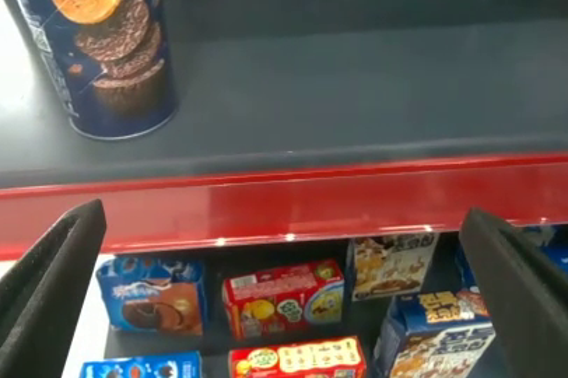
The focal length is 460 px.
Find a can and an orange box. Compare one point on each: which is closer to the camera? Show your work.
Can: pixel (95, 25), depth ≈ 20.5 cm
Orange box: pixel (300, 374), depth ≈ 49.7 cm
Comparison: 20.5 < 49.7
Closer: can
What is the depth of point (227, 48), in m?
0.315
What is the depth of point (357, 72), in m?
0.291
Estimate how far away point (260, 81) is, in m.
0.286
